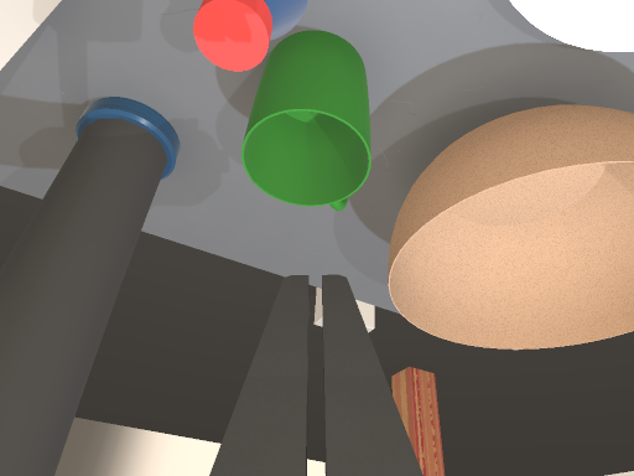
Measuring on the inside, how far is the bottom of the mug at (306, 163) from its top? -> 9.4 cm.
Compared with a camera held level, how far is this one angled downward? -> 38°.
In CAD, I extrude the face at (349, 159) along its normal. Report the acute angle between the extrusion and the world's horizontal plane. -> 1°.
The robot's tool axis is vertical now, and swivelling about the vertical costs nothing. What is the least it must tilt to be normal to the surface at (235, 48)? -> 0°.
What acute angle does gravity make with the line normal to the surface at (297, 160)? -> 89°.
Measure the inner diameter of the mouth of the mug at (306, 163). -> 8.5 cm.
